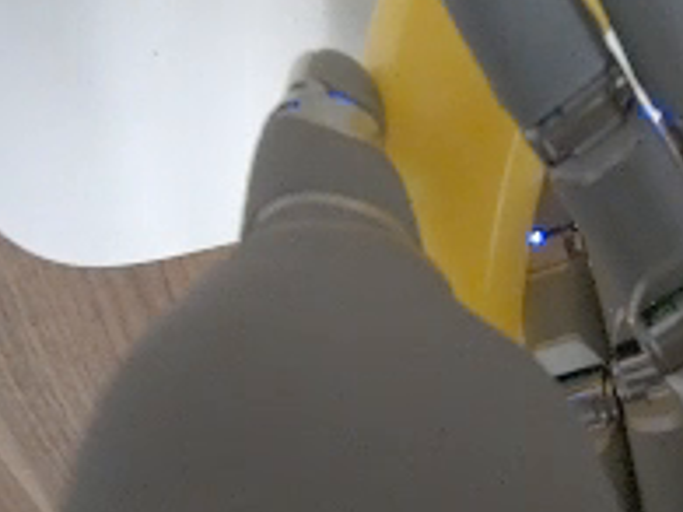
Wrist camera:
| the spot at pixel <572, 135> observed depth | 9.9 centimetres. |
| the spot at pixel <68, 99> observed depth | 21.8 centimetres. |
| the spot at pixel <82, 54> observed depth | 21.0 centimetres. |
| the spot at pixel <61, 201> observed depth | 24.1 centimetres. |
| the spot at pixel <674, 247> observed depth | 9.0 centimetres. |
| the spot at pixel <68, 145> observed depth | 22.9 centimetres. |
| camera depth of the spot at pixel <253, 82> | 23.0 centimetres. |
